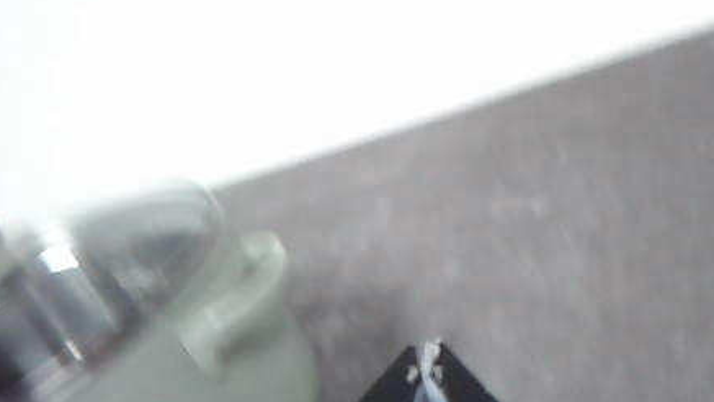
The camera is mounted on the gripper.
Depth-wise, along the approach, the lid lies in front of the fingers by 0.251 metres.
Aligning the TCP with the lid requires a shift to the left.
